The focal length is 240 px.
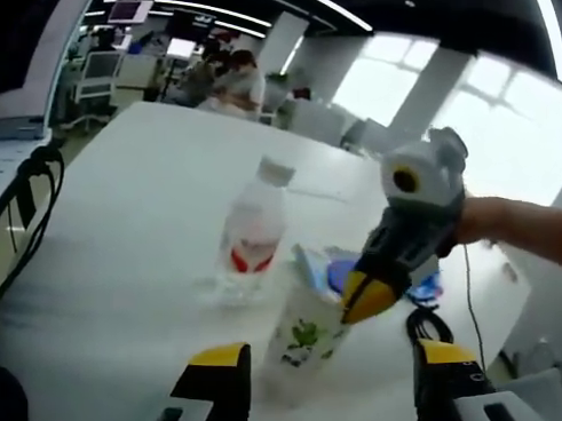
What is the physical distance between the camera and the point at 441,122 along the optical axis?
238.4 centimetres

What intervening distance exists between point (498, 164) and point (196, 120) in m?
2.681

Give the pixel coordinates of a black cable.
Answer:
[430,326]

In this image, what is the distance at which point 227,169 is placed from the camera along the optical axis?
22.24 inches

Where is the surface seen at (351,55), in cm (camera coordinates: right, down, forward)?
(120.6, -311.3, 394.9)

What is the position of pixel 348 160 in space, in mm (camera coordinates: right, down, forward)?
(314, -243, 1115)

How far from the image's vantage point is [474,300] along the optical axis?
0.489 m

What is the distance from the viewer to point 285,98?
2692 millimetres

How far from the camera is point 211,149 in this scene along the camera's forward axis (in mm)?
631

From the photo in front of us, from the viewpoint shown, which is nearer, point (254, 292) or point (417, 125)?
point (254, 292)

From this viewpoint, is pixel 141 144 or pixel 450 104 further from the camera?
pixel 450 104

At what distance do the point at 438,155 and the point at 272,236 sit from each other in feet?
0.553

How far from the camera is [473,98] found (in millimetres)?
1986

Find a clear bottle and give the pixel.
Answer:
(248, 224)

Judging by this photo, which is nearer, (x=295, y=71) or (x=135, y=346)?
(x=135, y=346)

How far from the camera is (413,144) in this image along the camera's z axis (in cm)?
20.0

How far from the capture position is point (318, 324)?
18.3cm

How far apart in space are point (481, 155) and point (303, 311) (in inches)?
110.74

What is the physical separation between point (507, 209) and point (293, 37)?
19.831 ft

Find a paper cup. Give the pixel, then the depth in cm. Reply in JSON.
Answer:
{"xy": [303, 343], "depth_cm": 18.6}

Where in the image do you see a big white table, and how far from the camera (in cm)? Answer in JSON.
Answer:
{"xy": [132, 212], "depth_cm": 33.5}
